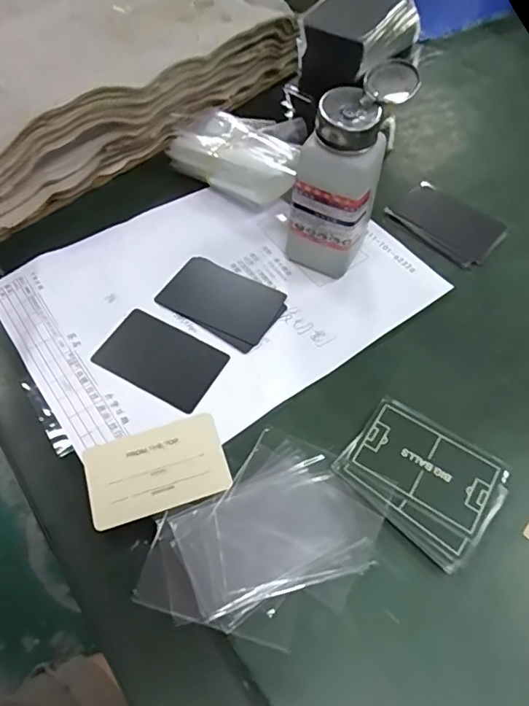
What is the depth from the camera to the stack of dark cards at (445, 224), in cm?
45.4
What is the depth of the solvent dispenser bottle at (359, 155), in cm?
37.6
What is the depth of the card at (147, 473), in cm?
32.5
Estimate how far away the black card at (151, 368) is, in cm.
36.9
